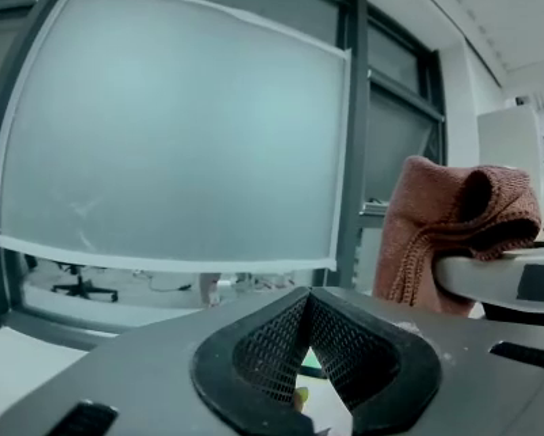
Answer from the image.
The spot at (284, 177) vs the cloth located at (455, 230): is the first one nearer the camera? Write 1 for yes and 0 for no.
0
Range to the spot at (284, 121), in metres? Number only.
0.883
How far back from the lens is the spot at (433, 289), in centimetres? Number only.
10.9
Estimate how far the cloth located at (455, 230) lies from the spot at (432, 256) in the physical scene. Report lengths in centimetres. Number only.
2.5
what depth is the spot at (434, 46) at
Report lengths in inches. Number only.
41.5
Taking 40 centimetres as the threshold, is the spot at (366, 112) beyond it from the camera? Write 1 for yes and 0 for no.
1
